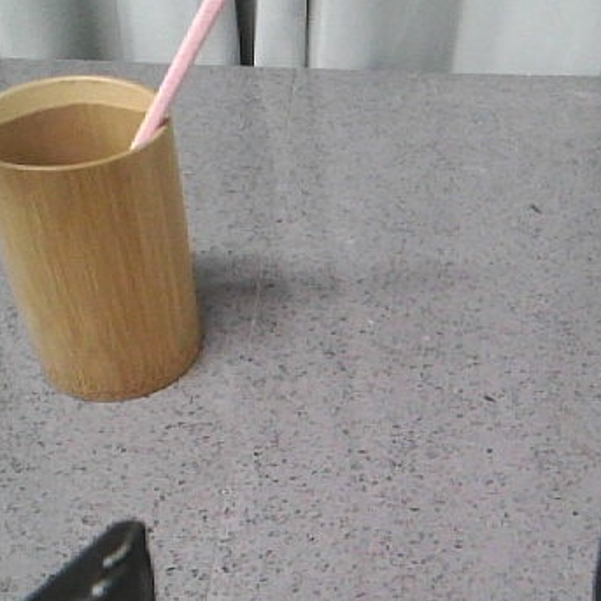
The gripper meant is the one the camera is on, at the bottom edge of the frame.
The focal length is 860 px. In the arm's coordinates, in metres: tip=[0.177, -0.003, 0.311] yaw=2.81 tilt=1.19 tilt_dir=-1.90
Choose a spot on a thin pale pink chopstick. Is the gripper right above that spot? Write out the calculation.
Thin pale pink chopstick: at (200, 30)
Going straight down, the gripper lands: below the picture
Offset right in the picture ≈ -0.068 m
Offset up in the picture ≈ 0.260 m
Picture right, in the arm's axes = (cos(yaw), sin(yaw)) = (cos(2.81), sin(2.81)) = (-0.946, 0.326)
Picture up, in the arm's axes = (-sin(yaw), cos(yaw)) = (-0.326, -0.946)
Move = offset right * picture right + offset up * picture up = -0.068 * (-0.946, 0.326) + 0.260 * (-0.326, -0.946) = (-0.020, -0.268) m
Goal = tip + move = (0.177, -0.003) + (-0.020, -0.268) = (0.157, -0.271) m
Distance to move = sqrt((-0.020)^2 + (-0.268)^2) = 0.269 m
Lined up (within 0.02 m)? 0.269 >= 0.02, so no
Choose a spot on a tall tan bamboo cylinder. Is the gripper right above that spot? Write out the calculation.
Tall tan bamboo cylinder: at (84, 209)
Going straight down, the gripper lands: below the picture
Offset right in the picture ≈ -0.118 m
Offset up in the picture ≈ 0.221 m
Picture right, in the arm's axes = (cos(yaw), sin(yaw)) = (cos(2.81), sin(2.81)) = (-0.946, 0.326)
Picture up, in the arm's axes = (-sin(yaw), cos(yaw)) = (-0.326, -0.946)
Move = offset right * picture right + offset up * picture up = -0.118 * (-0.946, 0.326) + 0.221 * (-0.326, -0.946) = (0.040, -0.248) m
Goal = tip + move = (0.177, -0.003) + (0.040, -0.248) = (0.217, -0.251) m
Distance to move = sqrt(0.040^2 + (-0.248)^2) = 0.251 m
Lined up (within 0.02 m)? 0.251 >= 0.02, so no
